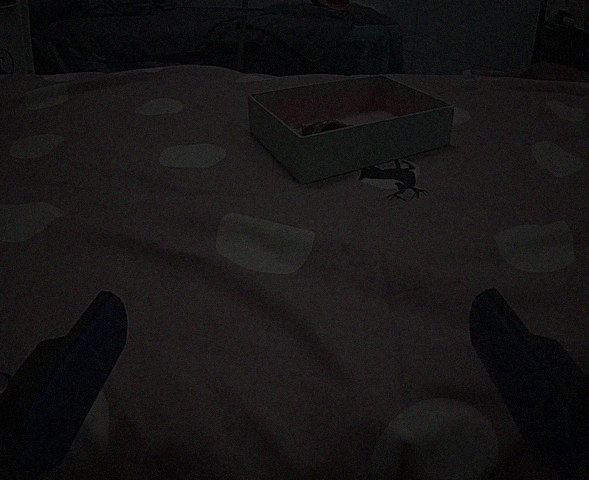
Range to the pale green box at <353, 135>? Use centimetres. About 41 centimetres
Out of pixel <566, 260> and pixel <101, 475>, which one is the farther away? Pixel <566, 260>
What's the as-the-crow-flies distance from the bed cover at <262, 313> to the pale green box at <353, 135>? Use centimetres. About 23 centimetres
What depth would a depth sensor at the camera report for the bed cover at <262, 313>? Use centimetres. About 25 centimetres
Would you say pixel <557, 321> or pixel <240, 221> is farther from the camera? Pixel <240, 221>
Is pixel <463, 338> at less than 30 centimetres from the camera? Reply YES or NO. YES
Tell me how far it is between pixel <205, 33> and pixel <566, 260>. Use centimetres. About 116 centimetres
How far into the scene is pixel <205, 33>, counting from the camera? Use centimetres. About 113 centimetres
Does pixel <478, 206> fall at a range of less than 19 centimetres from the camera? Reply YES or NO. NO
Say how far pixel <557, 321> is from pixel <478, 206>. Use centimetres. About 15 centimetres
